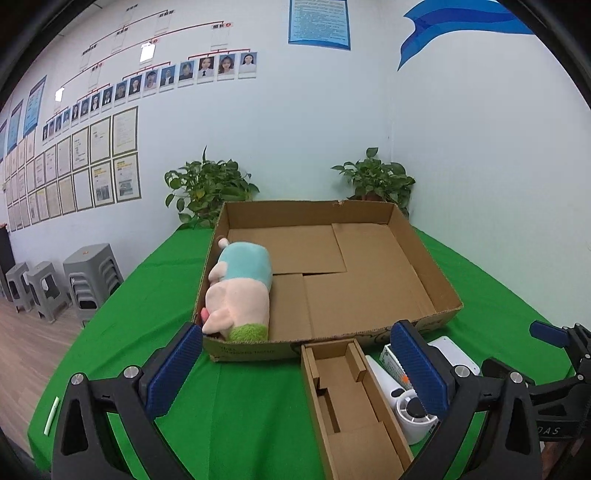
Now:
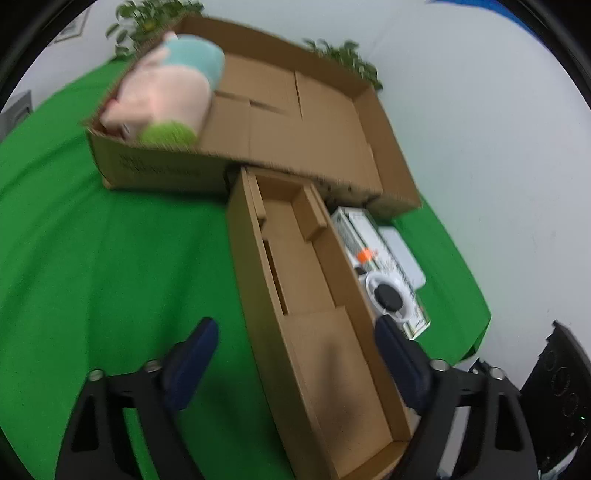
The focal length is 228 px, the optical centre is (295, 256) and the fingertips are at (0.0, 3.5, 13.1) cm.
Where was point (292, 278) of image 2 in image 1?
[345, 410]
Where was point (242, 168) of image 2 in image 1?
[302, 345]
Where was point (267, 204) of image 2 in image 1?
[326, 362]
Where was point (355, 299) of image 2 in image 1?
[387, 418]
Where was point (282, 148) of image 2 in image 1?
[335, 307]
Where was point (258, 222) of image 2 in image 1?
[314, 383]
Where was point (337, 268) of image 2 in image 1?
[376, 398]
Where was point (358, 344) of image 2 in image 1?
[392, 445]
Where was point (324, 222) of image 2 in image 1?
[364, 368]
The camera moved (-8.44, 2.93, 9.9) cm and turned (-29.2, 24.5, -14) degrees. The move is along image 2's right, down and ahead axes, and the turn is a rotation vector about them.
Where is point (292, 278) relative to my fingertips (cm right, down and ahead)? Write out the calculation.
Match in image 1: (345, 410)
Lens distortion: too large to triangulate
Estimated depth ~ 20.1 cm
Right of the camera = (x - centre x) * depth / focal length = (292 - 295) * 20.1 / 228 = -0.3 cm
Down from the camera = (y - centre y) * depth / focal length = (278 - 256) * 20.1 / 228 = 1.9 cm
Offset = (right, down, depth) - fingertips = (-0.3, 1.9, 20.1) - (0.0, 3.5, 13.1) = (-0.3, -1.6, 7.0) cm
Between the fingers? no
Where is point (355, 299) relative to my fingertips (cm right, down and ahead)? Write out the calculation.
Match in image 1: (387, 418)
Lens distortion: too large to triangulate
Estimated depth ~ 18.4 cm
Right of the camera ~ 5.0 cm
Down from the camera ~ 3.6 cm
Offset = (right, down, depth) - fingertips = (5.0, 3.6, 18.4) - (0.0, 3.5, 13.1) = (5.0, 0.1, 5.3) cm
Between the fingers? no
